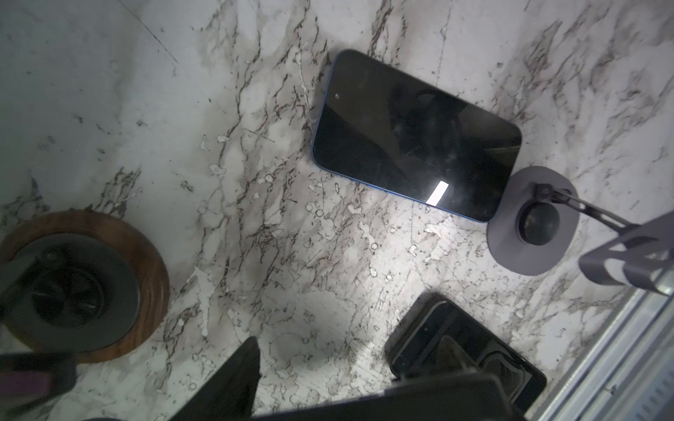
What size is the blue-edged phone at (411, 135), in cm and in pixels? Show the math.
Physical size ≈ 14.4 cm
Edges: (323, 104), (511, 171)
Size in the image = √((511 - 323)² + (171 - 104)²) = 200 px
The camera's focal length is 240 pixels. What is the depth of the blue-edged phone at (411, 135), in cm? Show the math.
Distance from the camera = focal length · physical size / size in the image = 240 · 14.4 / 200 = 17.3 cm
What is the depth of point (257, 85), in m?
0.15
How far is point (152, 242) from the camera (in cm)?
15.1
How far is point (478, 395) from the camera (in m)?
0.07
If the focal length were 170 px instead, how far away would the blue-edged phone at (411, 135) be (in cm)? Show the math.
Distance from the camera = focal length · physical size / size in the image = 170 · 14.4 / 200 = 12.2 cm
